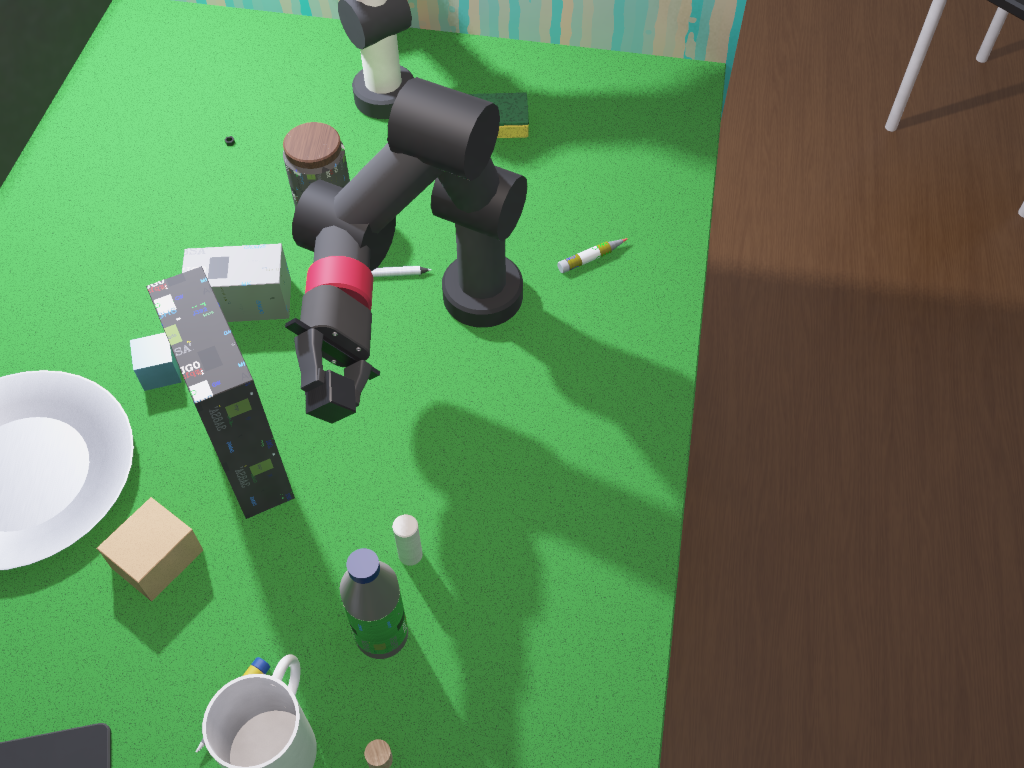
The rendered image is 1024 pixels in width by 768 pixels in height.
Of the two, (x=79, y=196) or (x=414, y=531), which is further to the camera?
(x=79, y=196)

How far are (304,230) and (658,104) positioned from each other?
0.670 metres

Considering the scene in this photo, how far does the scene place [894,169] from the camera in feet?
8.460

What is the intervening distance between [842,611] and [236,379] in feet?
4.355

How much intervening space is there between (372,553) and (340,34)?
3.266 feet

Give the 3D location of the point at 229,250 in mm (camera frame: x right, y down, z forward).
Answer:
(-354, -167, 1356)

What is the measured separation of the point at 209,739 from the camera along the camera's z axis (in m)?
0.997

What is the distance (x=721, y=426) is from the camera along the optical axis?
2.179 meters

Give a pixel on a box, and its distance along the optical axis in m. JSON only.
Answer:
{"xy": [222, 390], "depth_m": 1.034}

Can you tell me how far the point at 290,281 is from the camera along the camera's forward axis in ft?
4.643

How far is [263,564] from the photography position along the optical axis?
1.197 m

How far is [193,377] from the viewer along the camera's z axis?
1.043 metres

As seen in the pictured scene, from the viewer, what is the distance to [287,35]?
66.82 inches

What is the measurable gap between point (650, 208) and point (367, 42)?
0.447 m

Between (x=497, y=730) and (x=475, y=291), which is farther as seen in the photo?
(x=475, y=291)

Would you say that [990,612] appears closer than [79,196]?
No

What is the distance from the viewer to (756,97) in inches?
107.01

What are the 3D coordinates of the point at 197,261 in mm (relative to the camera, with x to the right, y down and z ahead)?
(-391, -152, 1346)
